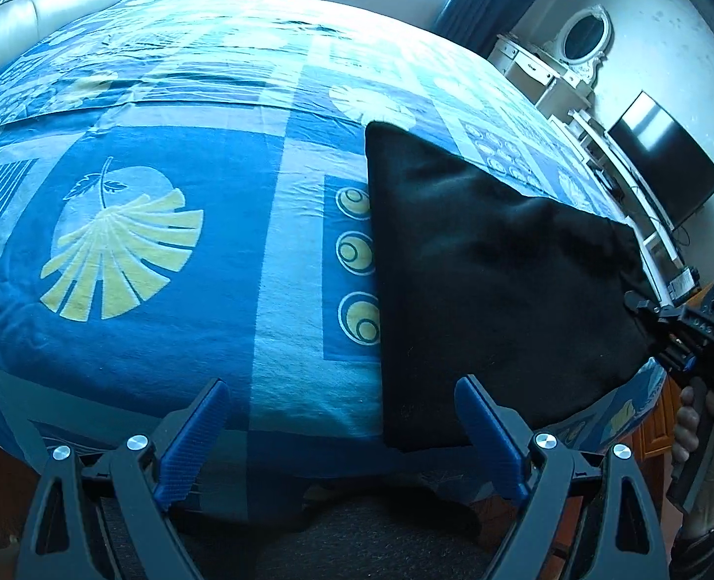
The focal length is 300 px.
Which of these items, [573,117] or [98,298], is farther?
[573,117]

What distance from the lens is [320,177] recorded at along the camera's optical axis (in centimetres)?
24.3

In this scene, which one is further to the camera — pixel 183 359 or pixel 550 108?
pixel 550 108

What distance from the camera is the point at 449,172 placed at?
0.743ft

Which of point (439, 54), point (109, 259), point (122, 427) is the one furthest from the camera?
point (439, 54)

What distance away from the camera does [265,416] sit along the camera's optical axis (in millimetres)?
144

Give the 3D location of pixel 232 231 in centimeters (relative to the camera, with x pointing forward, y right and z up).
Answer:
(18.9, -8.3, 3.9)

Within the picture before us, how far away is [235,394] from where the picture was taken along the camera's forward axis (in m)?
0.143

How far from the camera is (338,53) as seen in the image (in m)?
0.453

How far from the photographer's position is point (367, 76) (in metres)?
0.419

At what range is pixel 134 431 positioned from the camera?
0.115 meters

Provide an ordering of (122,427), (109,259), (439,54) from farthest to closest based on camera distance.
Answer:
1. (439,54)
2. (109,259)
3. (122,427)

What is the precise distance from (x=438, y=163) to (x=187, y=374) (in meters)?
0.232

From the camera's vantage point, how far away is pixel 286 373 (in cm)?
15.8

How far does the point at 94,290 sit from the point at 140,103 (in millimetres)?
249

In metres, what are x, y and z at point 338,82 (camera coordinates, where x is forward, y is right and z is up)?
(0.368, -0.023, 0.302)

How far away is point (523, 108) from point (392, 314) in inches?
40.25

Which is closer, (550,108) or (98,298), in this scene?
(98,298)

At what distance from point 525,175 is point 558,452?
0.484m

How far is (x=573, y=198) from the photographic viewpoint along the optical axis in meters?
0.480

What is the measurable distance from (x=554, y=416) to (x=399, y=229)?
165mm

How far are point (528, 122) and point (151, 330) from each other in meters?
0.948

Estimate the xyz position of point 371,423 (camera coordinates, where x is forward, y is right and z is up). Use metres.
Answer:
(0.160, 0.008, -0.075)
